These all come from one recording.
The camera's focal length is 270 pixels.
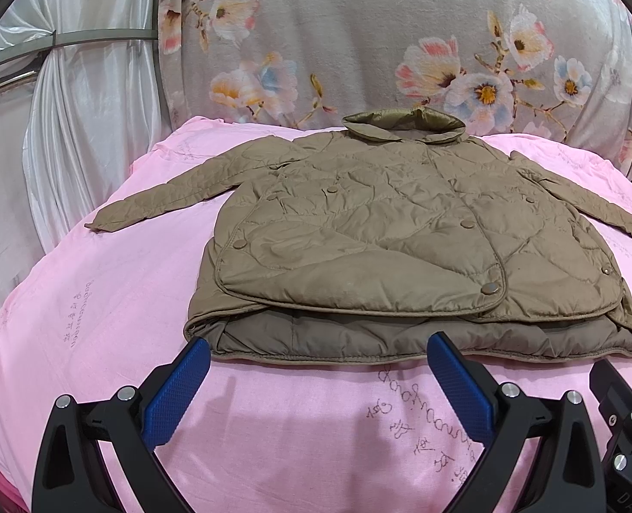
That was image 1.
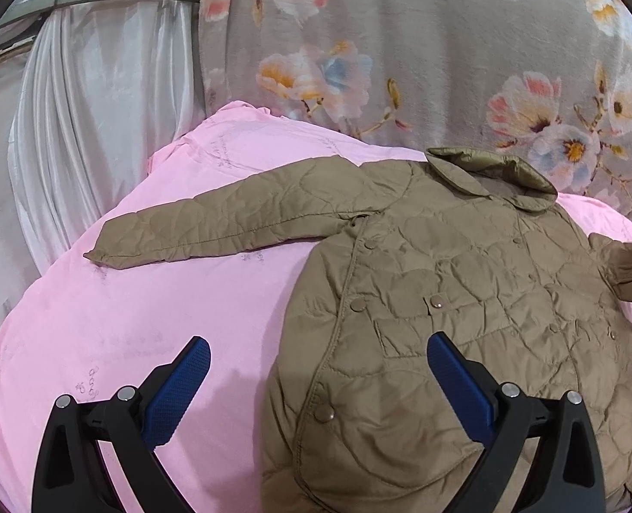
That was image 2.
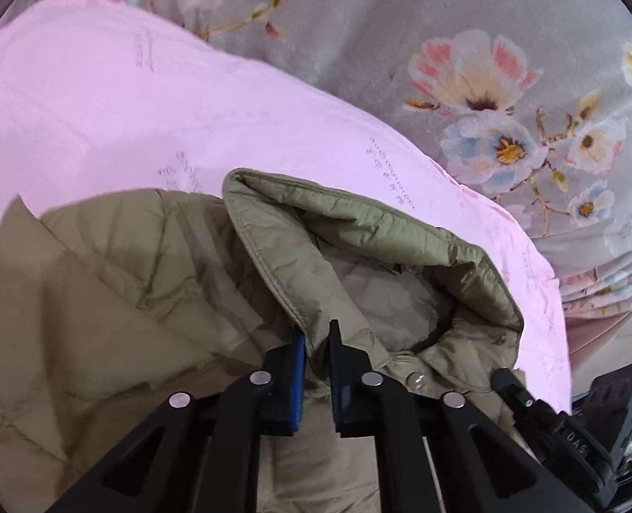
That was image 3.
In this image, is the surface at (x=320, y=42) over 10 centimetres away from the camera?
yes
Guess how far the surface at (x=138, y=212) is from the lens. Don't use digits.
thirteen centimetres
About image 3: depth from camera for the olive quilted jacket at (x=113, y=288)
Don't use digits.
ten centimetres
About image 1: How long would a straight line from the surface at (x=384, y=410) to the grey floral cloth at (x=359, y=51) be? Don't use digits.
seventy-one centimetres
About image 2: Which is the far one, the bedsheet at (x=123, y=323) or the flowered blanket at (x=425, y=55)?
the flowered blanket
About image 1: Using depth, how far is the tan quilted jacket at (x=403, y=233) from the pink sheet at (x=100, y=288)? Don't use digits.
thirty-four centimetres
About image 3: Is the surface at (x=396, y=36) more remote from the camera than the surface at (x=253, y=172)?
yes
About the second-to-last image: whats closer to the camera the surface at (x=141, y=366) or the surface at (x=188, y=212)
the surface at (x=141, y=366)
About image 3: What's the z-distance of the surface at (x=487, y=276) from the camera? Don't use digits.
eighteen centimetres
